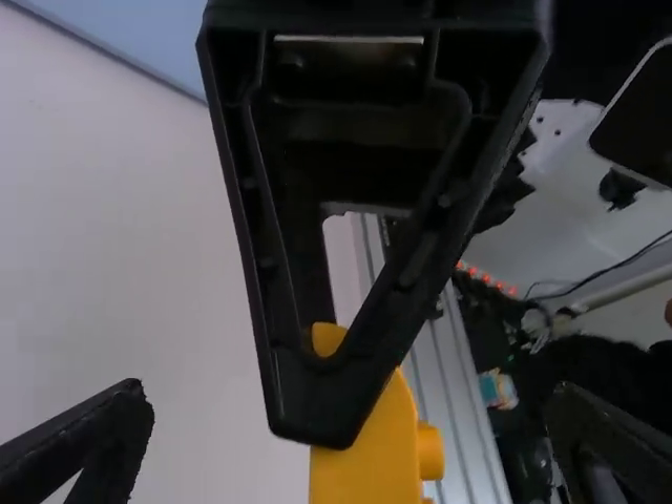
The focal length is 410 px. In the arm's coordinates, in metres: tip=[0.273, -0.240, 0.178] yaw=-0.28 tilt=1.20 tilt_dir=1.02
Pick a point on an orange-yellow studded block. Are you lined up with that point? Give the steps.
Orange-yellow studded block: at (395, 454)
Going straight down, the gripper lands at: (136, 502)
Gap right in the picture: about -0.004 m
Gap up in the picture: about -0.015 m (measured parallel to the ground, though from here the point appears above the landing spot)
Picture right, in the arm's axes = (cos(yaw), sin(yaw)) = (cos(-0.28), sin(-0.28)) = (0.961, -0.276)
Picture up, in the arm's axes = (-sin(yaw), cos(yaw)) = (0.276, 0.961)
Move = gap right * picture right + gap up * picture up = -0.004 * (0.961, -0.276) + (-0.015) * (0.276, 0.961) = (-0.008, -0.013) m
Goal = tip + move = (0.273, -0.240) + (-0.008, -0.013) = (0.265, -0.253) m
Distance to move = sqrt((-0.008)^2 + (-0.013)^2) = 0.015 m
Lined up (within 0.02 m)? 0.015 < 0.02, so yes
